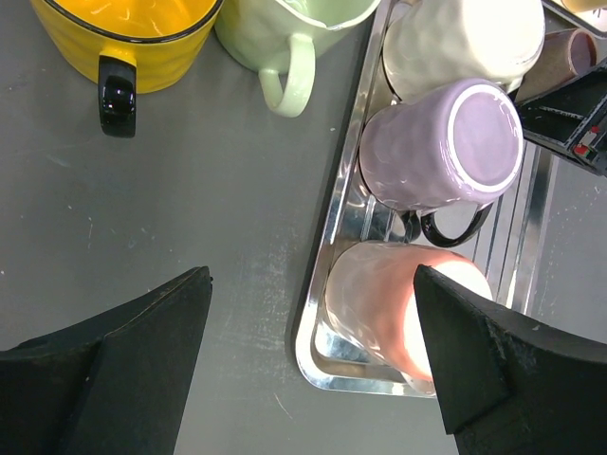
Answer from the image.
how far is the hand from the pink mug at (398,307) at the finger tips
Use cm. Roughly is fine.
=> That's about 9 centimeters.
